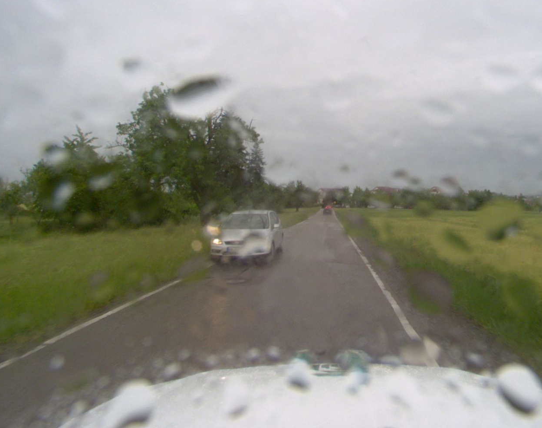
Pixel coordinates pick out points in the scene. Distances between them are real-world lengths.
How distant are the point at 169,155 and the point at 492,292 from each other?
74.9 feet

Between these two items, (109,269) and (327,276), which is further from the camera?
(327,276)

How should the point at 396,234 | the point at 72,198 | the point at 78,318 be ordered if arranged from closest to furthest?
the point at 78,318, the point at 396,234, the point at 72,198

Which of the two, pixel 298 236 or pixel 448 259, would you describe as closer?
pixel 448 259

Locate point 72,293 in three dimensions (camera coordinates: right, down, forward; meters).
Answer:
(-3.27, 1.32, 7.62)

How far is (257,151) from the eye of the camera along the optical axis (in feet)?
263

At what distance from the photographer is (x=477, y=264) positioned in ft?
22.4

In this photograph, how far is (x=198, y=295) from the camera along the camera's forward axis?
7.82 m

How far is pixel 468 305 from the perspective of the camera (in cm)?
568

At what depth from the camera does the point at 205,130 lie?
1011 inches

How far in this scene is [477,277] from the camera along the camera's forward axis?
6363 millimetres

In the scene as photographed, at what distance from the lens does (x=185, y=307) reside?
676 centimetres

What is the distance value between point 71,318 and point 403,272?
6.57 m

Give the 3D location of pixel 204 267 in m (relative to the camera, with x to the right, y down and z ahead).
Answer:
(-1.69, 1.40, 11.47)

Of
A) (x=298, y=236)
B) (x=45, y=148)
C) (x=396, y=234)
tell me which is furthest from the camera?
(x=45, y=148)

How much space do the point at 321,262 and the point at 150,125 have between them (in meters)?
17.6

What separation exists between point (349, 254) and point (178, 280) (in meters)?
5.55

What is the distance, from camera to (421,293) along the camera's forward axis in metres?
7.17

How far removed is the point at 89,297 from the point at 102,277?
46.9 inches

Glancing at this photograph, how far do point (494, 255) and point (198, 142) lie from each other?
20303 millimetres

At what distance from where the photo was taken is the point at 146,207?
35741 mm

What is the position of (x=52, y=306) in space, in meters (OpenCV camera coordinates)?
(-3.16, 1.34, 6.71)
